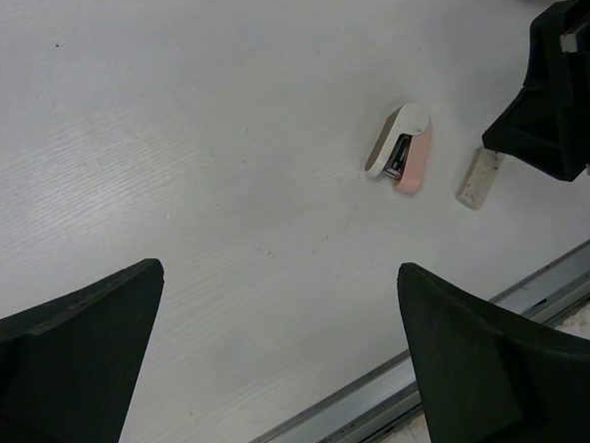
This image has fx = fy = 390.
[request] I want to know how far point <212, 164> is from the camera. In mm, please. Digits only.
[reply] 301
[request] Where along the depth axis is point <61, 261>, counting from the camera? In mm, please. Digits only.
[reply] 278
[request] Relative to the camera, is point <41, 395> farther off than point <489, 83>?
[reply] no
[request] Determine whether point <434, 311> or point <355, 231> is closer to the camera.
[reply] point <434, 311>
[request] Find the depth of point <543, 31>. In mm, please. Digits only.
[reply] 196
